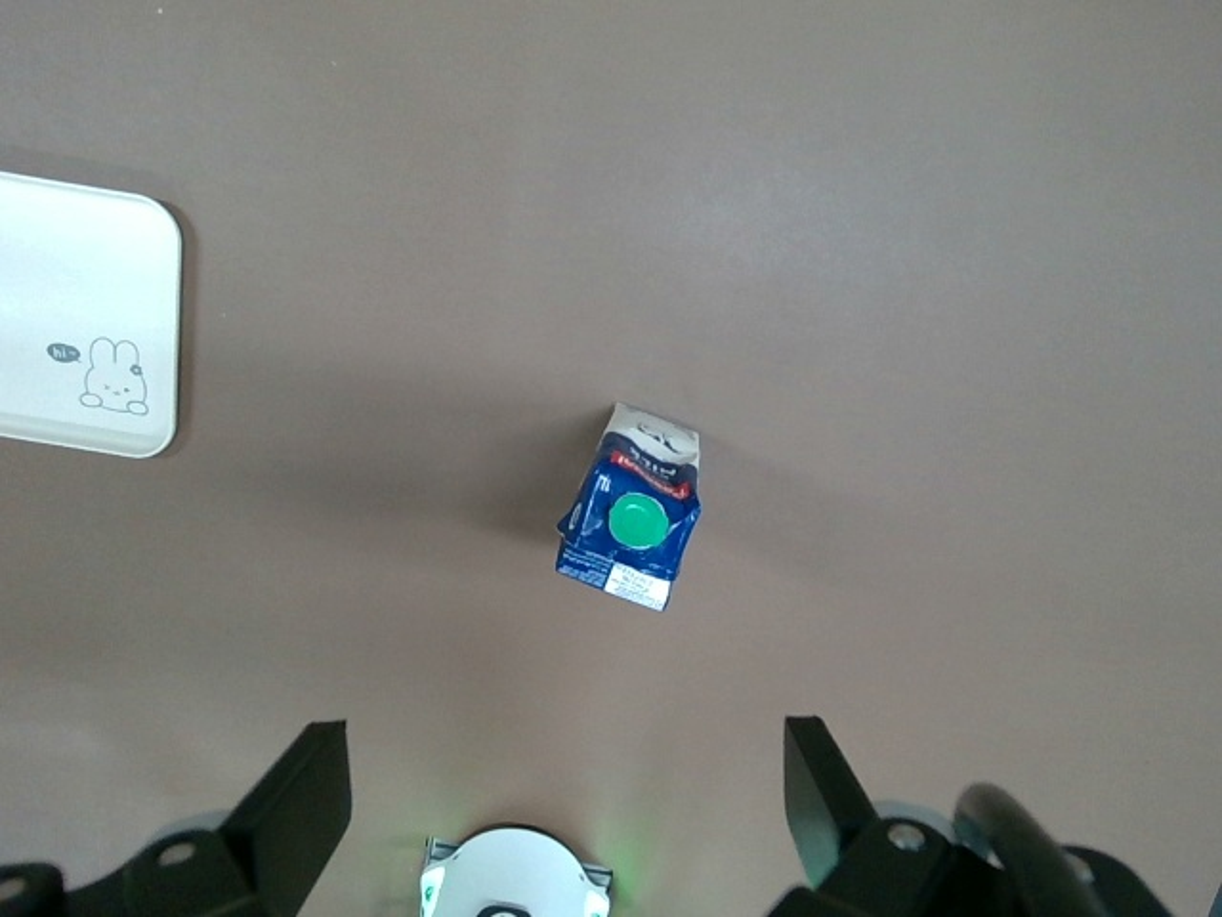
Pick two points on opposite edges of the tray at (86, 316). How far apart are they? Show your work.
Actual size ≈ 22.3 cm
Edges: (91, 188), (91, 451)
Size in pixels = 451 - 188 = 263 px
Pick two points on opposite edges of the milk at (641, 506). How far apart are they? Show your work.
Actual size ≈ 7.4 cm
Edges: (581, 485), (694, 526)
Size in pixels = √((694 - 581)² + (526 - 485)²) = 120 px
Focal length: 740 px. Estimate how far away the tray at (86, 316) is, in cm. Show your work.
Depth = focal length · actual size / size in pixels = 740 · 22.3 / 263 = 62.7 cm
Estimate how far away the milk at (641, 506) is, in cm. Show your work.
Depth = focal length · actual size / size in pixels = 740 · 7.4 / 120 = 45.6 cm
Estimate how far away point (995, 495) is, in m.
0.636
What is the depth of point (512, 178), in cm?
59.0
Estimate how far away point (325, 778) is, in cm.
13.7
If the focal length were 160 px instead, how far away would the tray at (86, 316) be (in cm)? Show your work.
Depth = focal length · actual size / size in pixels = 160 · 22.3 / 263 = 13.6 cm
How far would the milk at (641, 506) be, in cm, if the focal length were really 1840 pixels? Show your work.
Depth = focal length · actual size / size in pixels = 1840 · 7.4 / 120 = 113.5 cm
